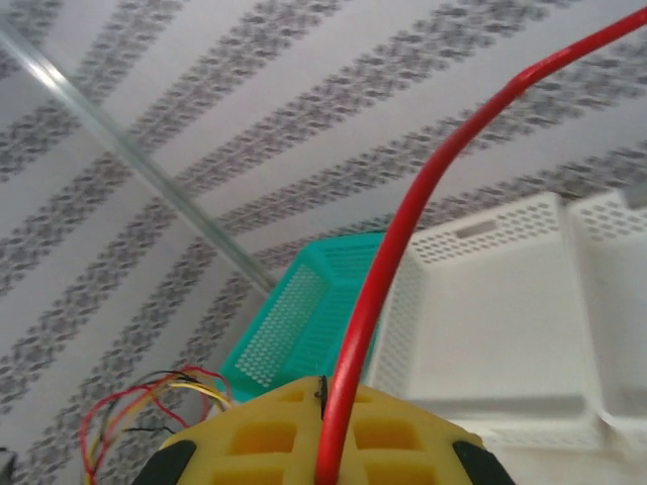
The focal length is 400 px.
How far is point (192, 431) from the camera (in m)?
0.067
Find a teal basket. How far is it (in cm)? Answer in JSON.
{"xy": [290, 343], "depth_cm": 80.2}
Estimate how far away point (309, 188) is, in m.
0.778
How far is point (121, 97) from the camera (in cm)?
78.2
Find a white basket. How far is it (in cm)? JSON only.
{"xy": [483, 344], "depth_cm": 55.1}
